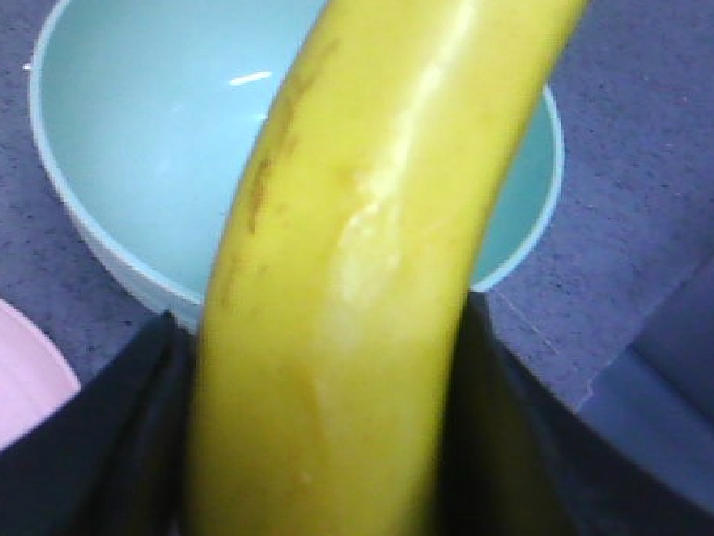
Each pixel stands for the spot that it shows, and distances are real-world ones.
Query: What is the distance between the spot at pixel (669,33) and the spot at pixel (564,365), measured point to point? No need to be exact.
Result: About 27 centimeters, straight-line.
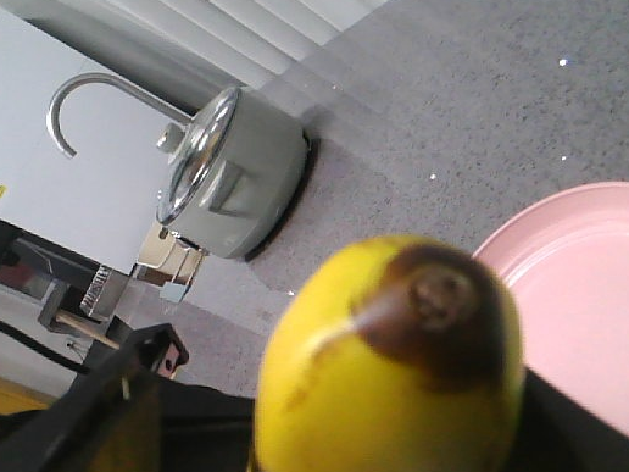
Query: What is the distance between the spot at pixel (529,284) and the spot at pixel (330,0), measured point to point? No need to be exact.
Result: About 74 centimeters, straight-line.
